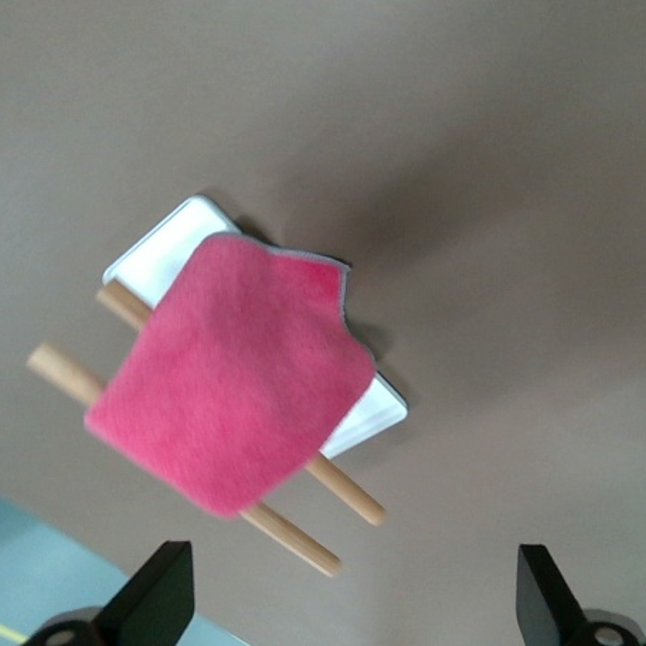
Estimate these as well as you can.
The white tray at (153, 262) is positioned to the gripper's left.
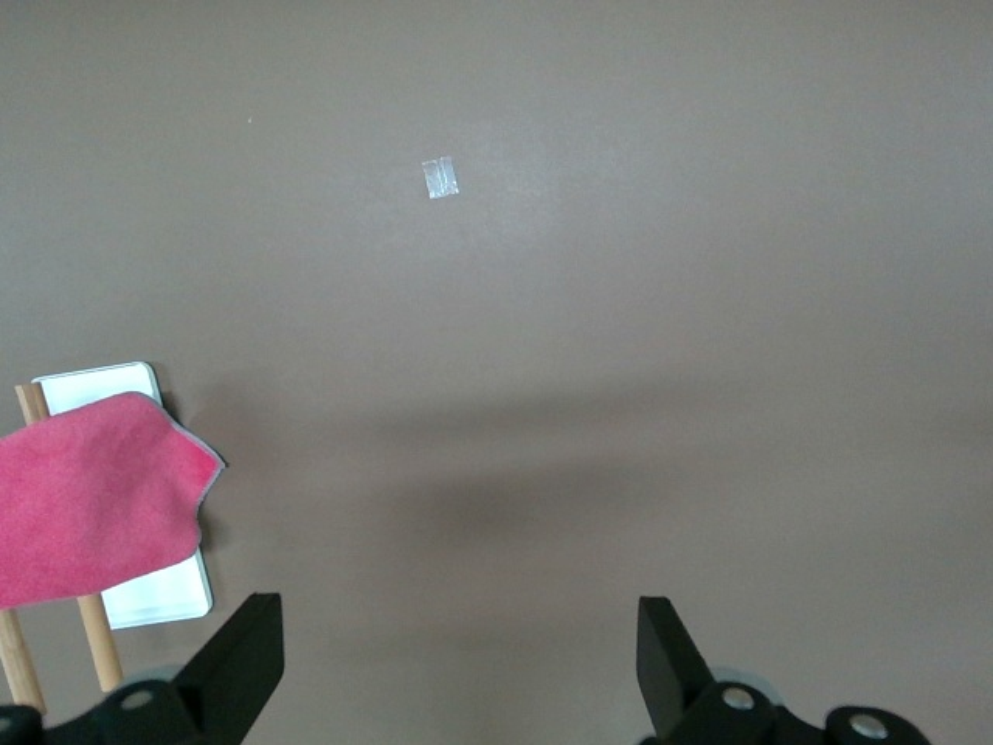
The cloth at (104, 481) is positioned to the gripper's left.
